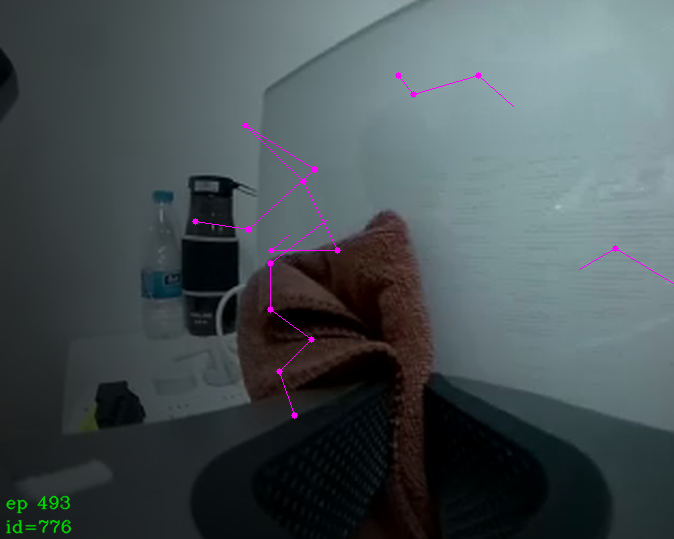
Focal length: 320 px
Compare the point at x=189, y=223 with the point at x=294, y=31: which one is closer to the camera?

The point at x=189, y=223.

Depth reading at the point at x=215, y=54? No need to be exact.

55 centimeters.

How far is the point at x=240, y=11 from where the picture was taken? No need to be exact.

56 centimeters.

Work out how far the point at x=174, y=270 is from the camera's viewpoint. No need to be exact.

52 centimeters.

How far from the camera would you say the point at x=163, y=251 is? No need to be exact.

52 centimeters.

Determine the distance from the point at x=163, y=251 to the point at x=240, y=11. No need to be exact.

50 centimeters.

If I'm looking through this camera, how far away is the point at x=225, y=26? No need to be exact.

55 centimeters.

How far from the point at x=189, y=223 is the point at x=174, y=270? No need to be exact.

8 centimeters.

